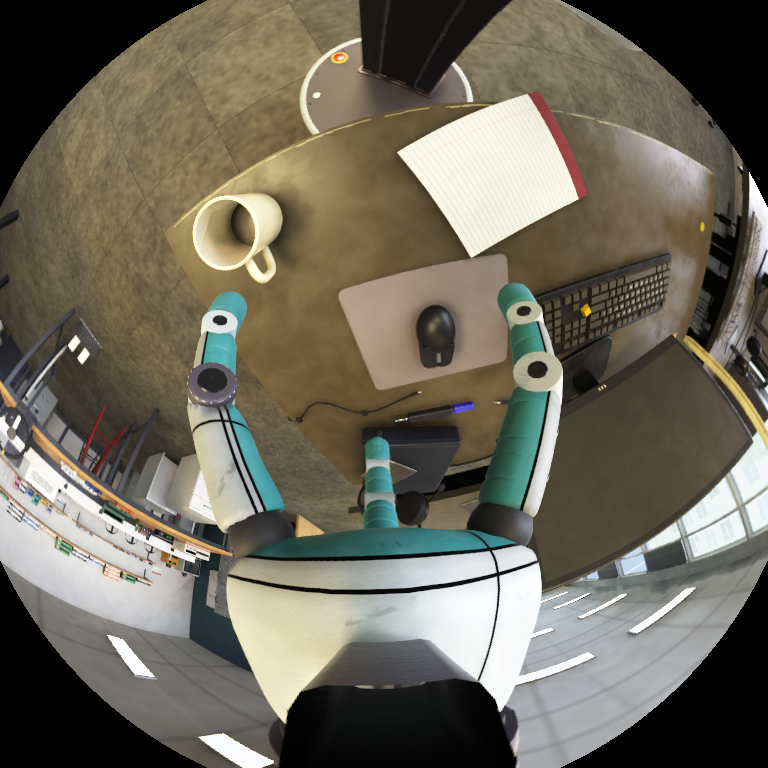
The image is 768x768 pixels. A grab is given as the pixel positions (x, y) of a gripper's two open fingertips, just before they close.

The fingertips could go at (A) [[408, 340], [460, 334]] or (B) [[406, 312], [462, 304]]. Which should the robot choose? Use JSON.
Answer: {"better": "A", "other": "slips"}

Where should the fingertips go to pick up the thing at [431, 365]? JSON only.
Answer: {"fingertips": [[410, 341], [459, 333]]}

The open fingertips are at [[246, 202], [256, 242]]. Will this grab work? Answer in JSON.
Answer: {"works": false, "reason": "too_narrow"}

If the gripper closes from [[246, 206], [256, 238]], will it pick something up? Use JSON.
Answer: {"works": false, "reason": "too_narrow"}

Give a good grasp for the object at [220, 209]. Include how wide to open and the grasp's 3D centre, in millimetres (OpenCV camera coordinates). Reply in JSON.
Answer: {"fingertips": [[247, 190], [265, 250]], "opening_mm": 90, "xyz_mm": [-165, -211, 252]}

